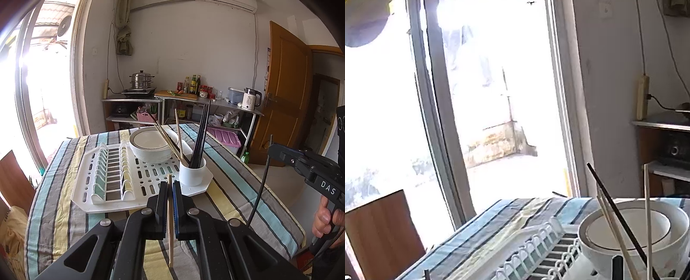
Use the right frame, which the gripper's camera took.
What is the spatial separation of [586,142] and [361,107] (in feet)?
3.47

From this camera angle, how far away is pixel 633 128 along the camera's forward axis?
64.84 inches

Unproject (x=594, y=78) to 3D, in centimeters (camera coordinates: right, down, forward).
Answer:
(35.4, -29.8, 153.0)

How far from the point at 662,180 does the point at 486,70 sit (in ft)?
6.46

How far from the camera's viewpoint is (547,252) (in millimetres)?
531

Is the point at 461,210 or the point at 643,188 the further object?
the point at 643,188

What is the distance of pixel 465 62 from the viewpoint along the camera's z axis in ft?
9.86

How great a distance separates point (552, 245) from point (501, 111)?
2580mm

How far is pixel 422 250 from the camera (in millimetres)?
1244

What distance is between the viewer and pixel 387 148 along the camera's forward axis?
132.6 centimetres

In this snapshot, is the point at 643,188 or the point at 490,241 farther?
the point at 643,188

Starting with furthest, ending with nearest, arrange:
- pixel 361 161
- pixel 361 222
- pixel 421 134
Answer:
1. pixel 421 134
2. pixel 361 161
3. pixel 361 222

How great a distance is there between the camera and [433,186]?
4.669ft

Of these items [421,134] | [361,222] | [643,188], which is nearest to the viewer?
[361,222]

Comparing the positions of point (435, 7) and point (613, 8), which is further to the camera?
point (613, 8)

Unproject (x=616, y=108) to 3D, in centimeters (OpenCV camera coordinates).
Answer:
(48.2, -16.6, 158.9)

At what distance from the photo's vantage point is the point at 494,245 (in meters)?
0.62

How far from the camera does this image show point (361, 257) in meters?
1.15

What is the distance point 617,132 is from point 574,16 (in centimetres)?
62.4

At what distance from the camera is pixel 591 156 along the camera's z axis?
62.06 inches

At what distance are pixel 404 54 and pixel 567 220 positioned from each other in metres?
1.04

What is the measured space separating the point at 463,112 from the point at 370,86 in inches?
64.25

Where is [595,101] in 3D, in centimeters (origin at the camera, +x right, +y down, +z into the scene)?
(36.7, -19.0, 154.6)
